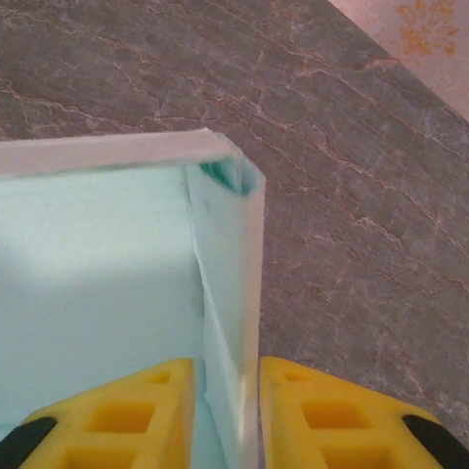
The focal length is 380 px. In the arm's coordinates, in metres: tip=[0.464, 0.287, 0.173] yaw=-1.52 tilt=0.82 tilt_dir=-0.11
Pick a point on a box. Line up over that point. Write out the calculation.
Box: pixel (18, 315)
Where the gripper would land: (185, 374)
Gap right in the picture ≈ -0.073 m
Gap up in the picture ≈ 0.022 m
Picture right, in the arm's axes = (cos(yaw), sin(yaw)) = (cos(-1.52), sin(-1.52)) = (0.051, -0.999)
Picture up, in the arm's axes = (-sin(yaw), cos(yaw)) = (0.999, 0.051)
Move = gap right × picture right + gap up × picture up = -0.073 × (0.051, -0.999) + 0.022 × (0.999, 0.051) = (0.018, 0.074) m
Goal = tip + move = (0.464, 0.287) + (0.018, 0.074) = (0.482, 0.361) m
Length of the move = √(0.018² + 0.074²) = 0.076 m
Lined up before moving (within 0.02 m)? 0.076 ≥ 0.02, so no
